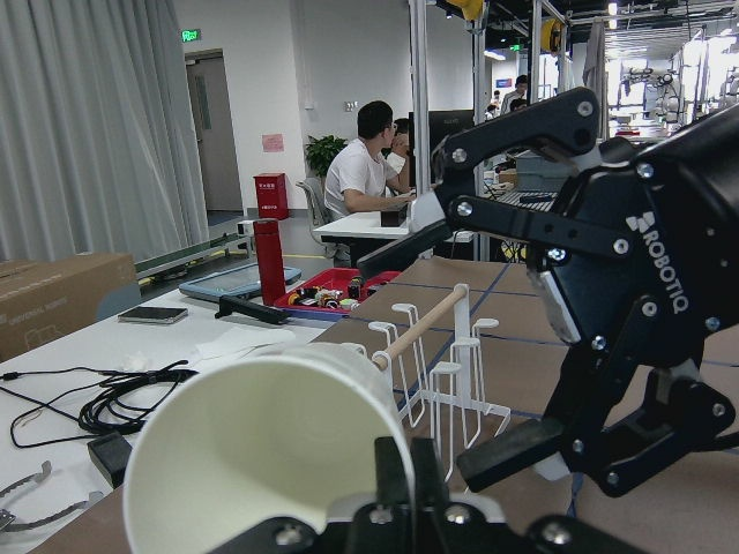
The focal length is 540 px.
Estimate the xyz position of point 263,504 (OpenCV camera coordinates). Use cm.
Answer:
(-4.0, 8.4, 19.9)

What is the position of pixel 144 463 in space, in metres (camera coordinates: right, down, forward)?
(-0.069, 0.056, 0.163)

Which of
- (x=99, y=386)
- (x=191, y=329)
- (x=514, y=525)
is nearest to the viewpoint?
(x=514, y=525)

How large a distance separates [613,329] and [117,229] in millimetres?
4239

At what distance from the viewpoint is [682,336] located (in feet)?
0.657

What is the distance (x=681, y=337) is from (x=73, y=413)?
0.977m

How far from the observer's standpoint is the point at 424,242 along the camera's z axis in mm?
194

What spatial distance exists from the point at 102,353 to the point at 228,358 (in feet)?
0.971

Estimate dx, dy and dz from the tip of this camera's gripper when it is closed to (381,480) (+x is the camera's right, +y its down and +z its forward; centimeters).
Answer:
(-1.0, -0.8, -2.9)

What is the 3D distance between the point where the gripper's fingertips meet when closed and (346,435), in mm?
55

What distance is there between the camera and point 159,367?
3.518 ft

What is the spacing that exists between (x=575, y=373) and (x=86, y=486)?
0.740 meters

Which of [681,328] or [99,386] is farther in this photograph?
[99,386]

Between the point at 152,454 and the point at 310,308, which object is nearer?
the point at 152,454

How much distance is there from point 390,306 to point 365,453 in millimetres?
917

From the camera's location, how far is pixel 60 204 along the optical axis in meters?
3.573

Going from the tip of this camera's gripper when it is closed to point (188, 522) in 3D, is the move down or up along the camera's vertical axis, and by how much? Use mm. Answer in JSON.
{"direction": "down", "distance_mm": 22}

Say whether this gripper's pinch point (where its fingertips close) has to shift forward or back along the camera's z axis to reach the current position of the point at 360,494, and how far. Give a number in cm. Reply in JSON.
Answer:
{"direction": "back", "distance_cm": 2.9}

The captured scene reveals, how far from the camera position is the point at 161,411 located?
0.544 ft

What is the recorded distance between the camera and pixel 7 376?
1.068m

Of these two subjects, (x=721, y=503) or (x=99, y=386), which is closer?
(x=721, y=503)

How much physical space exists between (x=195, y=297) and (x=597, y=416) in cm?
138.3

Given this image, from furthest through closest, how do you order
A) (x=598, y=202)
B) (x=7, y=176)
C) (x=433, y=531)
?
(x=7, y=176)
(x=598, y=202)
(x=433, y=531)

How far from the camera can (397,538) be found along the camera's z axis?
0.106m

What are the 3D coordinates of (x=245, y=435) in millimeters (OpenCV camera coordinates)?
(-48, 59, 202)

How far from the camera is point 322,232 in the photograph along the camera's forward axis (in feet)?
7.600

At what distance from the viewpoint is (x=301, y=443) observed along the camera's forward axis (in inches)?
8.39
